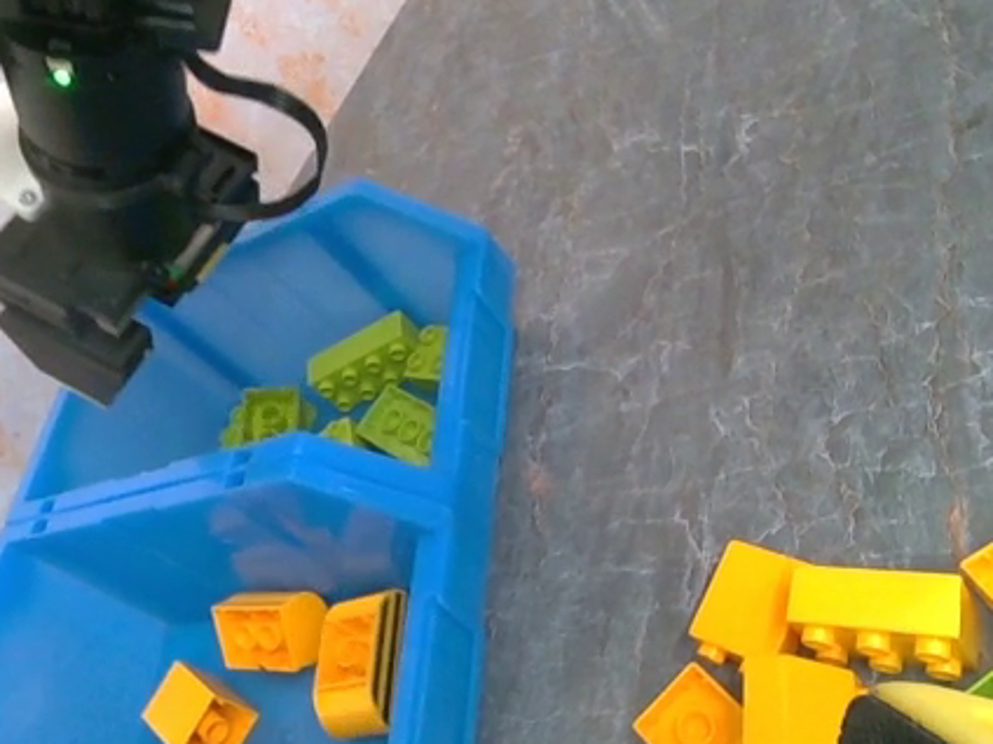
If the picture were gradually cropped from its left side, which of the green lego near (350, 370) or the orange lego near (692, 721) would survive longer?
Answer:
The orange lego.
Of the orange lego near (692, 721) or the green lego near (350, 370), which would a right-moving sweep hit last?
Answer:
The orange lego.
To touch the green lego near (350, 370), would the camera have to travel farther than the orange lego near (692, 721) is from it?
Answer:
Yes.
